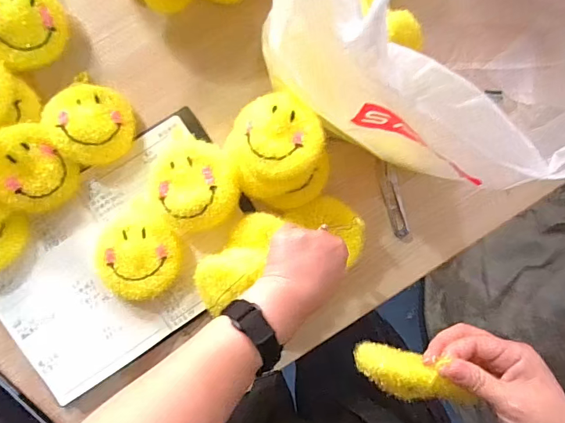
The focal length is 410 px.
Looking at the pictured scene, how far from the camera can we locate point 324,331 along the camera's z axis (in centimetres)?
56.8

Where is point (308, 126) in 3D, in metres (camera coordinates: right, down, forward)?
(0.031, -0.100, 0.488)

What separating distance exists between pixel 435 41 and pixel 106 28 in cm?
47.2

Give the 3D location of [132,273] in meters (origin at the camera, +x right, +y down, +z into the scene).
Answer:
(-0.193, 0.080, 0.533)

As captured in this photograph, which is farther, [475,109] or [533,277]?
[533,277]

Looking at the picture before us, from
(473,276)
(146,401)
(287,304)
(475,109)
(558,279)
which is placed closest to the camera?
(475,109)

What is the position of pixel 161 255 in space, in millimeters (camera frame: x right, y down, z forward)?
(-159, 58, 543)

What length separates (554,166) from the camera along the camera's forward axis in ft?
0.945

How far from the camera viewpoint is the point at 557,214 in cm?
103.3

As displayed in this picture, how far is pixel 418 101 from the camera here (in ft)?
0.882

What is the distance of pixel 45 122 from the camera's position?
52.2 centimetres

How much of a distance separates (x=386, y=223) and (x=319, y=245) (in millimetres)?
211

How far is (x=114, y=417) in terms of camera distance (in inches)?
11.93

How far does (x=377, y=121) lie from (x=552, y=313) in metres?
0.688

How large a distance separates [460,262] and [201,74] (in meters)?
0.943

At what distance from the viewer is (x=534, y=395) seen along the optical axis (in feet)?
1.054

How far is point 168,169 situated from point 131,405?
29.8 centimetres

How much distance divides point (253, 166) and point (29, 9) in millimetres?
357

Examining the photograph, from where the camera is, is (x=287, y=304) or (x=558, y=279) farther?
(x=558, y=279)

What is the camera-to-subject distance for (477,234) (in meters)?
0.612

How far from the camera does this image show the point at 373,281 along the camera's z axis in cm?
59.4

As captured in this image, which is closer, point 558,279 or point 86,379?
point 86,379

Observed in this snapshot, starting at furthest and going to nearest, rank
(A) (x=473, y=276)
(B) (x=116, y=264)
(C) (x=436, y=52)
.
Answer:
(A) (x=473, y=276)
(C) (x=436, y=52)
(B) (x=116, y=264)
